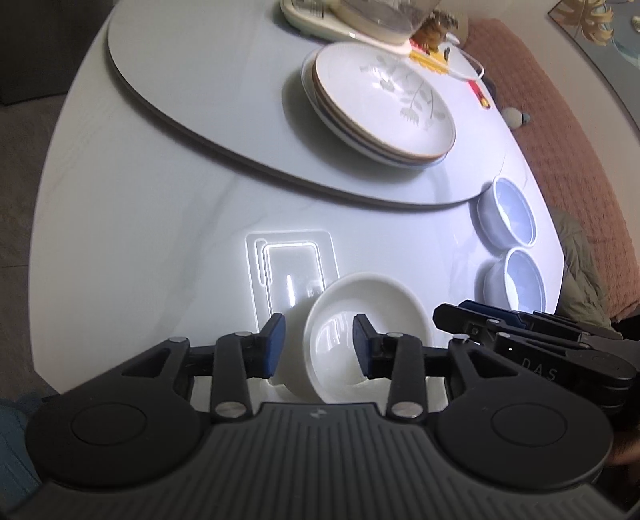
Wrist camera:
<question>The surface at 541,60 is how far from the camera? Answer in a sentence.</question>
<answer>The z-distance from the camera to the surface at 541,60 is 1222 millimeters.</answer>
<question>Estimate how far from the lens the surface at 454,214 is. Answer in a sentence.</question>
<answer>The depth of the surface at 454,214 is 377 millimeters.</answer>
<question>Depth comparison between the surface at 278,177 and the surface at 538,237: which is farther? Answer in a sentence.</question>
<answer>Between the surface at 278,177 and the surface at 538,237, the one lying at greater depth is the surface at 538,237.</answer>
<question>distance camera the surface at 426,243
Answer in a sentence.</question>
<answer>Along the camera's viewing axis, the surface at 426,243 is 338 millimeters out.</answer>
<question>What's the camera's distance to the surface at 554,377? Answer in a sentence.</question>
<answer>The surface at 554,377 has a depth from the camera of 102 millimeters.</answer>
